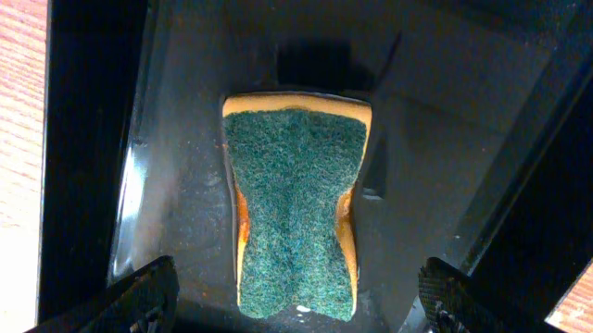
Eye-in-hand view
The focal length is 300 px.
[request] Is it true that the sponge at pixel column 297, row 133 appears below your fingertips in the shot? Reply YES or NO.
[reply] NO
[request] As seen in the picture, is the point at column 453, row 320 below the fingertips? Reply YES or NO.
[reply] YES
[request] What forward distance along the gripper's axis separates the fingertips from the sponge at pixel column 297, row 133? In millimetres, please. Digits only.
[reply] 31
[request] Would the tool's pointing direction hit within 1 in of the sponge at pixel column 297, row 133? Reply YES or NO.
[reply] NO
